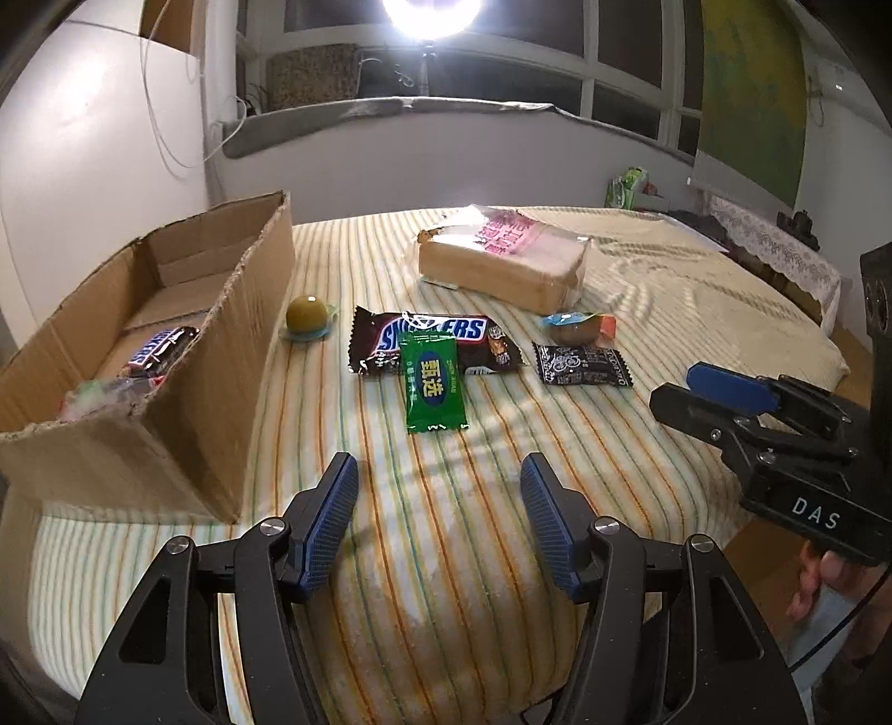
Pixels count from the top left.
If I poke the cardboard box at (x=168, y=457) on its left side, will it slide toward the centre of the photo?

Yes

Could the gripper sweep through the whole right half of the photo and hit the part of the cardboard box at (x=168, y=457)?

No

